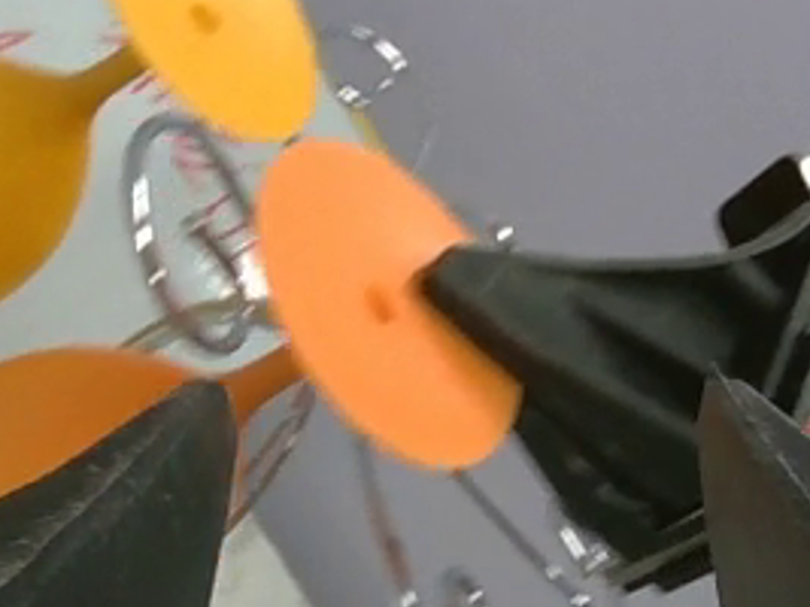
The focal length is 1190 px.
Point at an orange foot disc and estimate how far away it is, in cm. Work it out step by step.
Position in the image: (344, 223)
Endpoints: (328, 141), (438, 469)
Apparent size = sqrt((438 - 328)^2 + (469 - 141)^2) = 346 px
Physical size: about 7.6 cm
Distance from the camera = focal length * physical size / apparent size = 1190 * 7.6 / 346 = 26.1 cm
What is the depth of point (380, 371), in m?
0.240
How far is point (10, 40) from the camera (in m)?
0.604
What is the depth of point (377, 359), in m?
0.241
